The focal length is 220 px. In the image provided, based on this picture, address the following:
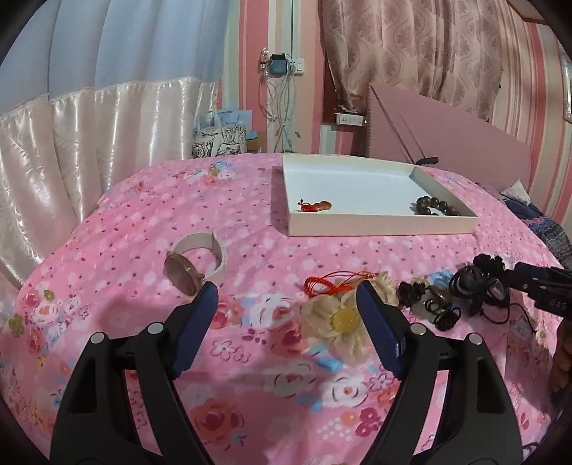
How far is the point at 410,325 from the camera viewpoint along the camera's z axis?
7.1 cm

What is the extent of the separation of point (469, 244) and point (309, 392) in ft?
1.062

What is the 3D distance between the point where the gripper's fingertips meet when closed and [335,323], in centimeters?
5.7

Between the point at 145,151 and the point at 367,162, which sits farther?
the point at 145,151

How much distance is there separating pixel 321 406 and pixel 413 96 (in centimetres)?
138.1

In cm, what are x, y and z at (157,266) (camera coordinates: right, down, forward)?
(-14.0, 4.2, 20.9)

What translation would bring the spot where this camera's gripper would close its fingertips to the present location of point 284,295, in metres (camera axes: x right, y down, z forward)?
(-0.001, 0.027, 0.064)

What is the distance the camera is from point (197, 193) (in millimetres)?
344

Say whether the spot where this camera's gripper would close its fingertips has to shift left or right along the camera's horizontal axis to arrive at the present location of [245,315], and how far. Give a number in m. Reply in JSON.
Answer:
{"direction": "left", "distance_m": 0.033}

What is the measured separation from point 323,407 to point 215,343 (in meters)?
0.094

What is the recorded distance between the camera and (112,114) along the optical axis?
12.89 inches

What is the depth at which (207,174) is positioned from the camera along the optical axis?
398 millimetres

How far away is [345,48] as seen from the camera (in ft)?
2.601

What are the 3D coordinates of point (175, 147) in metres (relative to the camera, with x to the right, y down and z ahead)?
(-0.331, -0.242, 0.574)

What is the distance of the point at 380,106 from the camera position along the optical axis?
947 millimetres

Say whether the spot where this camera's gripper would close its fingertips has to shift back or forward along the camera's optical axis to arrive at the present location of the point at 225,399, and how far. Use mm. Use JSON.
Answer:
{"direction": "back", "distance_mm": 19}

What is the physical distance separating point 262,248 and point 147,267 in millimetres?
134

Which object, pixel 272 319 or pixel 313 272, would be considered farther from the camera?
pixel 313 272

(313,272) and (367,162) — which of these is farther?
(367,162)

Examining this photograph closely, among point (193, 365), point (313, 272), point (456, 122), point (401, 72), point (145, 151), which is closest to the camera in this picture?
point (193, 365)

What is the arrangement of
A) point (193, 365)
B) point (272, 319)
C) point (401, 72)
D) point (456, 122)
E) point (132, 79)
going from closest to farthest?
point (193, 365) < point (272, 319) < point (132, 79) < point (401, 72) < point (456, 122)

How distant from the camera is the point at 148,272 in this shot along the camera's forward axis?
0.201m

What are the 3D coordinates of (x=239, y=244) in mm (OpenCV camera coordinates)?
(-54, 18, 253)

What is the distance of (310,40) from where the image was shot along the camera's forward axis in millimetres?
823

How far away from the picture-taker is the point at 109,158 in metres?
0.374

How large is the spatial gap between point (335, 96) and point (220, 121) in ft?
2.026

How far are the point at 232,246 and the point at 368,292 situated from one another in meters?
0.182
